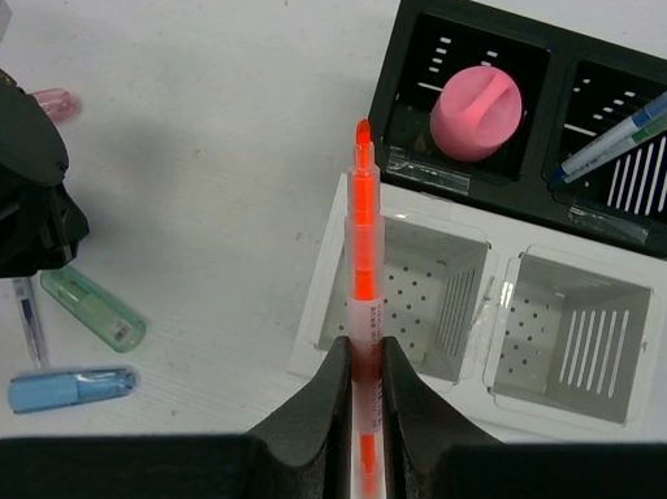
> Work out how far the spot at pixel (376, 4) is from the camera's viewpoint. No need to be exact. Answer in a sentence.
That's 41 centimeters.
> The spot at pixel (72, 432) vs the spot at pixel (306, 399): is the first one nearer the camera?
No.
> Is the spot at pixel (549, 35) nearer to the camera than the spot at pixel (325, 215), or the other way round? Answer in a sentence.
The spot at pixel (549, 35) is in front.
> From the spot at pixel (325, 215), how far is the spot at pixel (47, 213)? No need to be exact. Tell me briefly.
~18 centimeters
> Going by depth from the camera, is the spot at pixel (47, 213) the nearer one relative to the spot at pixel (24, 9)?
Yes.
> Measure how far the spot at pixel (306, 399) and the spot at pixel (376, 4) are from each other. No need to be exact. Tell me briefly.
~39 centimeters
> What's the distance between the spot at pixel (72, 432) and the spot at pixel (549, 35)? No need to be exact. Tell me briefly.
Around 41 centimeters, point to point.
